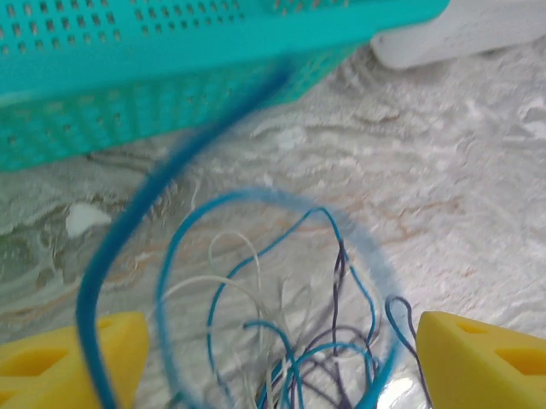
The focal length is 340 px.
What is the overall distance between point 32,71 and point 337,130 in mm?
186

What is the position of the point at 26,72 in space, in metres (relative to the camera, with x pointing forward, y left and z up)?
(0.086, 0.065, 0.035)

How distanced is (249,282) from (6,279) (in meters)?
0.12

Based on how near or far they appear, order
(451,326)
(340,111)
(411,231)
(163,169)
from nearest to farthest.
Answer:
(451,326) < (163,169) < (411,231) < (340,111)

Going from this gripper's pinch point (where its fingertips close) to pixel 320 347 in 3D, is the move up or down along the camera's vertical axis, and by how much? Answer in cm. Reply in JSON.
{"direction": "down", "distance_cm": 4.3}

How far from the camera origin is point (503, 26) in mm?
234

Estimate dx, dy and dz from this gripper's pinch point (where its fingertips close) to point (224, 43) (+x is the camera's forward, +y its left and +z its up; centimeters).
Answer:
(1.3, 1.8, 8.6)

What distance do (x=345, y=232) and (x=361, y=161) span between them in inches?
2.15

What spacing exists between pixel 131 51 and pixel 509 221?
270 millimetres

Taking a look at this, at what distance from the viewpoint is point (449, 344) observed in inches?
3.03

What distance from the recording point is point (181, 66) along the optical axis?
0.10 metres

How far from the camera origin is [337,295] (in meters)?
0.20

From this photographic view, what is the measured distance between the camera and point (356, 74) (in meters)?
0.26

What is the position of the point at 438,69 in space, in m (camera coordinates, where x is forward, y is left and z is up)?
(0.287, -0.139, 0.117)

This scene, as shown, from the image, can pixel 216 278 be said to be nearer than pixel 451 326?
No

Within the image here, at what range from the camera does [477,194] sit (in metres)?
0.25

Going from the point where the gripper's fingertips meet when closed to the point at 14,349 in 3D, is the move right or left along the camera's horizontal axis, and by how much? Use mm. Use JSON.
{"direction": "left", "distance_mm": 56}

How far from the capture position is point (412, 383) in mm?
189

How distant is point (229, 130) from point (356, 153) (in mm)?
89

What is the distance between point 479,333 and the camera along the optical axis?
0.246ft

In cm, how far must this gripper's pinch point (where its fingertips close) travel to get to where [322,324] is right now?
10.3

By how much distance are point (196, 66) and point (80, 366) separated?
0.275 ft

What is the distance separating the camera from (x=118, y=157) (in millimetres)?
192

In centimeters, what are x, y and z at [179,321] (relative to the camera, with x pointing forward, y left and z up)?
(17.0, 5.0, -6.0)

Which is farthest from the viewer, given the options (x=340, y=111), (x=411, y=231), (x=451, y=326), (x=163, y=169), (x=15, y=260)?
(x=340, y=111)

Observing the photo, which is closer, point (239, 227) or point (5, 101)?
point (5, 101)

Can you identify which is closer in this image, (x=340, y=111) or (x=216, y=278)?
(x=216, y=278)
